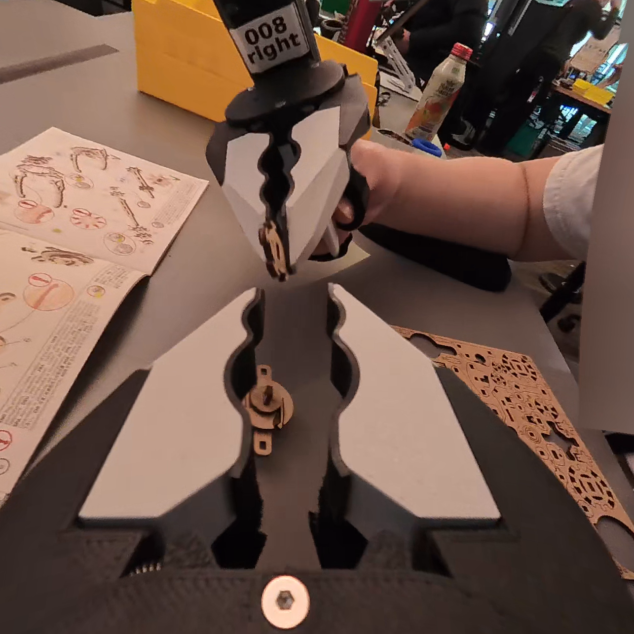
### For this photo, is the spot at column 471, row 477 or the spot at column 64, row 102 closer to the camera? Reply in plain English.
the spot at column 471, row 477

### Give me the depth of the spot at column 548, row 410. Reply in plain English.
The depth is 30.1 centimeters.

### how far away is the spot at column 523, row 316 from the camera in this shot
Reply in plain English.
40.4 centimeters or so.

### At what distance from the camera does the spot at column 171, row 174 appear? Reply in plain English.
About 36.1 centimeters.

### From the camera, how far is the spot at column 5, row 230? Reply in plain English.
It's 22.6 centimeters away.

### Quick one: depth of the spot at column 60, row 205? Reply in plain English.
Depth: 27.1 centimeters.

